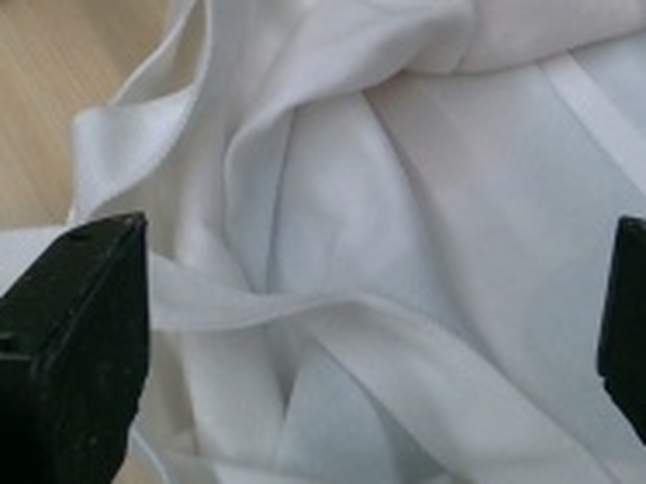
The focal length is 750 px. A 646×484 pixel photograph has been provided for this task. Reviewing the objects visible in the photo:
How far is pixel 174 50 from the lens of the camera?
0.193m

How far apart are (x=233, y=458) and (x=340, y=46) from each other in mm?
108

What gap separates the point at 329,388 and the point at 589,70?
13.4 centimetres

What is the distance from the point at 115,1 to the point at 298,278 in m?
0.120

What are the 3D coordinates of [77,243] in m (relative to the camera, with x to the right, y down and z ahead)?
(-0.029, 0.000, 0.089)

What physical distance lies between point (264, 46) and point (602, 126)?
0.106 meters

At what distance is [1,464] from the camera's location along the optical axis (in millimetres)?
68

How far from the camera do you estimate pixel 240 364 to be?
185 mm

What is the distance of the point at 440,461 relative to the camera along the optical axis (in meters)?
0.162

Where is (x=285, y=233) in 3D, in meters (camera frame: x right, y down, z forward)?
(-0.011, -0.003, 0.217)

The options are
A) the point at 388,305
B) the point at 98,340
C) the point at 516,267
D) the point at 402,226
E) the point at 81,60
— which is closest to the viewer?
the point at 98,340

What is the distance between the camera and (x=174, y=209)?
0.618 feet

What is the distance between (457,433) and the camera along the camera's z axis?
163 millimetres

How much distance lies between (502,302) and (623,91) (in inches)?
3.17

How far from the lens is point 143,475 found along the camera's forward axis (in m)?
0.200

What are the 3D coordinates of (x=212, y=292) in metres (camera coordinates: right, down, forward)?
(-0.026, 0.012, 0.179)

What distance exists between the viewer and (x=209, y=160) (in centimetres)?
19.2

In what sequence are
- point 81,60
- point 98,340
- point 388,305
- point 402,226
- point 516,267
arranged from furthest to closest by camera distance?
point 81,60, point 516,267, point 402,226, point 388,305, point 98,340

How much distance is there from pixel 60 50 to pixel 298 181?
0.320 feet

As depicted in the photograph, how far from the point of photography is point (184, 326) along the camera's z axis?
0.541ft

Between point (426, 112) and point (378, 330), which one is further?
point (426, 112)

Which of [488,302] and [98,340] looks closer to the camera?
[98,340]
